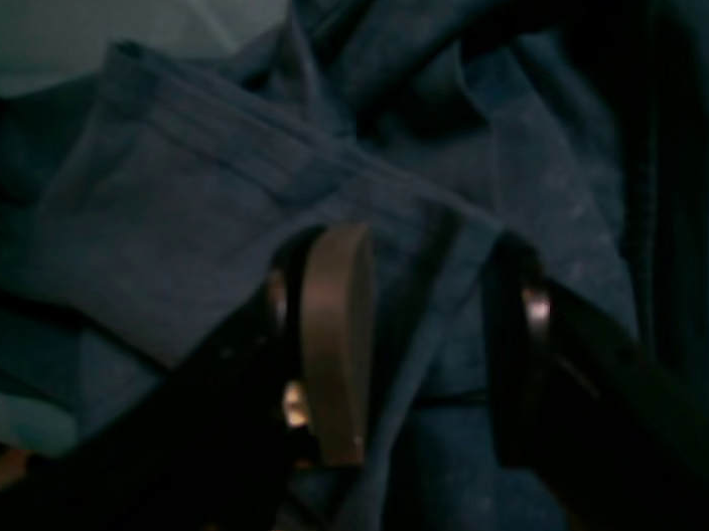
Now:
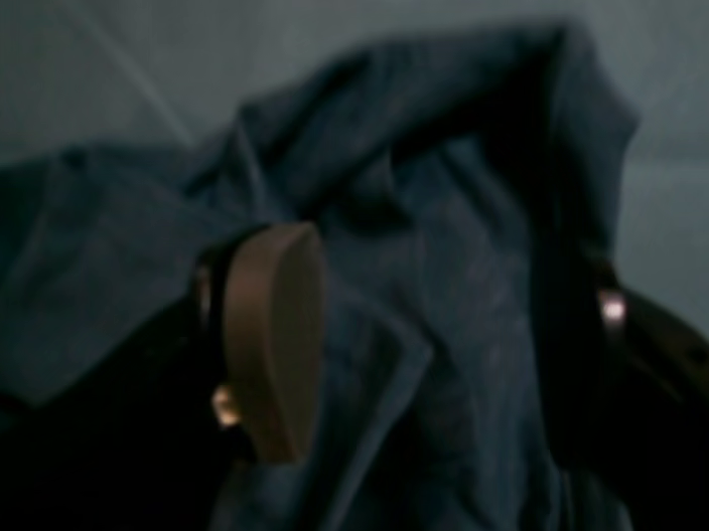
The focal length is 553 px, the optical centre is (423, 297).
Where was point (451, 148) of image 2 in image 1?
[530, 38]
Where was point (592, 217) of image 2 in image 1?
[700, 105]
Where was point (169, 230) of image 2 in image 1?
[221, 130]
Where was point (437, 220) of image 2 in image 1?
[511, 122]
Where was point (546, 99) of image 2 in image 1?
out of view
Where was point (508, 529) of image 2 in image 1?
hidden
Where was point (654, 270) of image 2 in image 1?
out of view
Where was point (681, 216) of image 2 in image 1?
out of view
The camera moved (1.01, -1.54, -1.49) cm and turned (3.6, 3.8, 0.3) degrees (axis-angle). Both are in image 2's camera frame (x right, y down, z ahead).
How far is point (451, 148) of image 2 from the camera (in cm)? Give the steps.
Same point in image 1: (530, 38)
Lens distortion: small
Corrected for the turn = (530, 38) rotated by (-3.6, -3.8, -0.3) degrees = (489, 81)
Shift in y = 81 - 148 = -67 px
Pixels from centre = 81 - 297 = -216 px
Depth = (focal length * move down - pixels from centre * move ahead) / shift = (553 * (-1.54) - (-216) * (-1.49)) / (-67) = (-851.62 - 321.84) / (-67) = -1173.46 / (-67) = 17.5 cm
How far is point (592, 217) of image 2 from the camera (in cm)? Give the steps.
Same point in image 1: (700, 105)
Lens distortion: small
Corrected for the turn = (700, 105) rotated by (-3.6, -3.8, -0.3) degrees = (650, 147)
Shift in y = 147 - 217 = -70 px
Pixels from centre = 147 - 297 = -150 px
Depth = (focal length * move down - pixels from centre * move ahead) / shift = (553 * (-1.54) - (-150) * (-1.49)) / (-70) = (-851.62 - 223.5) / (-70) = -1075.12 / (-70) = 15.4 cm
